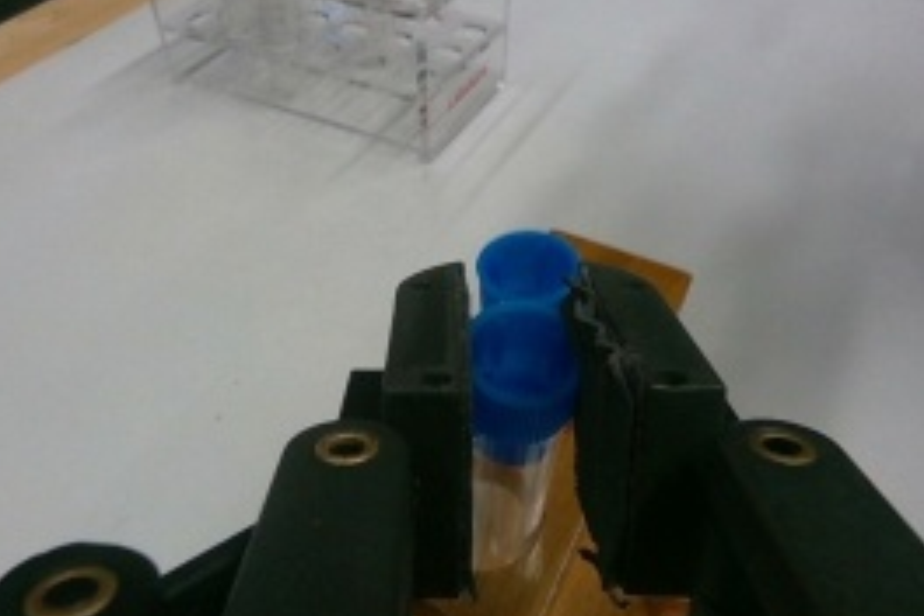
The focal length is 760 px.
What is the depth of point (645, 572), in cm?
8.0
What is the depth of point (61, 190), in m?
0.334
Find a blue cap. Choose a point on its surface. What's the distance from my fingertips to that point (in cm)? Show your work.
Where the fingertips would meet: pixel (513, 355), depth ≈ 11.4 cm
Blue cap: pixel (523, 358), depth ≈ 9.5 cm
Ahead = object depth - fingertip depth = 9.5 - 11.4 = -1.9 cm
Right of the fingertips ≈ 0.0 cm
Down from the fingertips ≈ -0.1 cm
Total distance = √(ahead² + right² + down²) = √((-1.9)² + 0.0² + (-0.1)²) = 1.9 cm
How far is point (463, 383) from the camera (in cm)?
7.6
